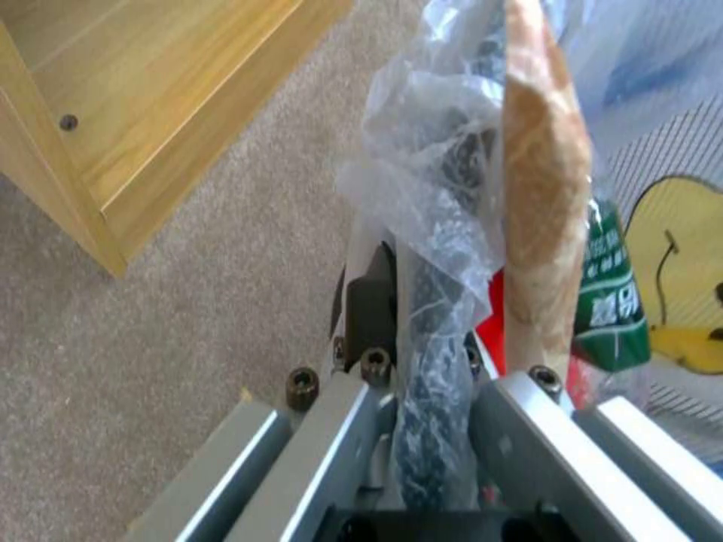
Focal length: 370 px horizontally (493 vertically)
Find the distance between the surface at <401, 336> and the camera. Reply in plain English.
About 10.4 cm.
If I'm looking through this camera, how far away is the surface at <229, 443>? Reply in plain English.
7.6 cm or so.
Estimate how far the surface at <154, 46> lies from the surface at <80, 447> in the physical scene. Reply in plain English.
Straight line: 31.1 cm.
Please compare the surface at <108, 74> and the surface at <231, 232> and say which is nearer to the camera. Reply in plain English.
The surface at <108, 74>.
